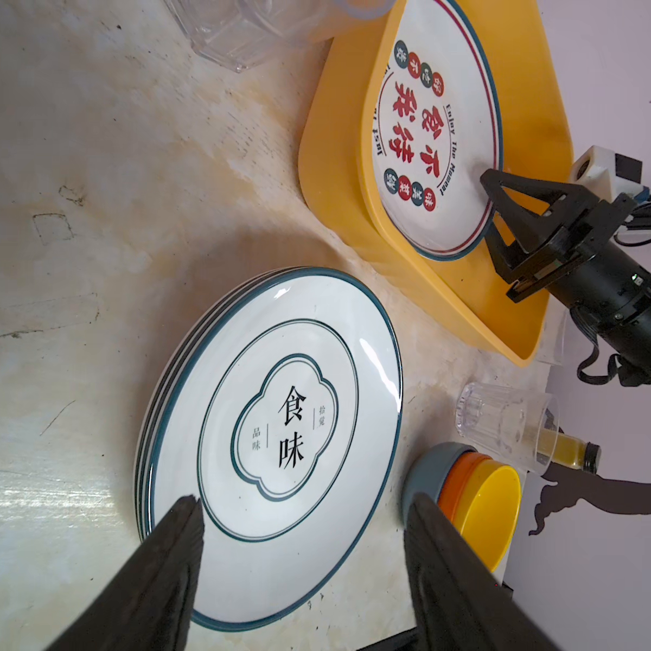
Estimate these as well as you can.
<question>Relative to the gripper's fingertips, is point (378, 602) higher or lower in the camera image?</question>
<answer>Lower.</answer>
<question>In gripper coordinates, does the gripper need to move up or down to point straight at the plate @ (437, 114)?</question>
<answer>Up.</answer>
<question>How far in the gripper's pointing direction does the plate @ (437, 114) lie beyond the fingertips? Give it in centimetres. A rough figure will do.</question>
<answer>28 cm forward.</answer>
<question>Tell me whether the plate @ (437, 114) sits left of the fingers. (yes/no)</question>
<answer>no</answer>
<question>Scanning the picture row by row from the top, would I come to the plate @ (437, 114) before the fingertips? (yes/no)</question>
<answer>Yes.</answer>
